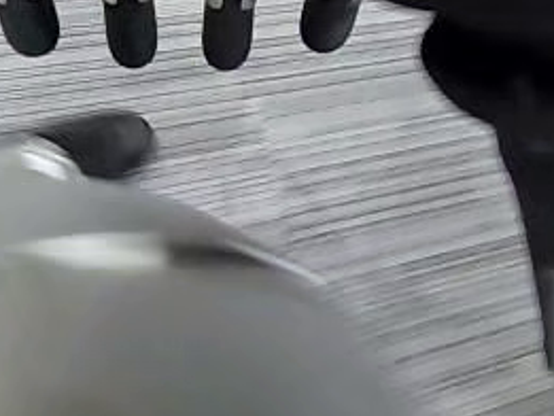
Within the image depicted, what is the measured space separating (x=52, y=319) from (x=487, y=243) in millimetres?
722

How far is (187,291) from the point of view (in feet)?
0.535

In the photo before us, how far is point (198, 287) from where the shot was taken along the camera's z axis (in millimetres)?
171

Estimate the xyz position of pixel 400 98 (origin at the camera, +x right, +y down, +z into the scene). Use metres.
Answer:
(0.139, -0.125, 0.774)

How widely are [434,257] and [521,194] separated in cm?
71.2

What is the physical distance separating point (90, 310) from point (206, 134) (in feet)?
1.791

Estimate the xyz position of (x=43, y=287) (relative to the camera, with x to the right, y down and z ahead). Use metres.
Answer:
(-0.055, 0.019, 0.153)

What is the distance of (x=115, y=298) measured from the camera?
0.499ft

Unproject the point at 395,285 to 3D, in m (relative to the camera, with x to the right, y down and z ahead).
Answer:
(0.130, 0.086, 0.751)

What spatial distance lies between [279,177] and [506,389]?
0.366 metres

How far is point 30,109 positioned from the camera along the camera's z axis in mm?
624

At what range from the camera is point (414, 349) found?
29.64 inches

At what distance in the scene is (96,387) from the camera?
0.418 feet

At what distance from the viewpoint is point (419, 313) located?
759mm

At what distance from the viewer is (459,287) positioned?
783 millimetres

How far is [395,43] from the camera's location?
77.9 cm

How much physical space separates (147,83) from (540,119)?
0.632 metres

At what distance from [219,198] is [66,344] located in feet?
1.794
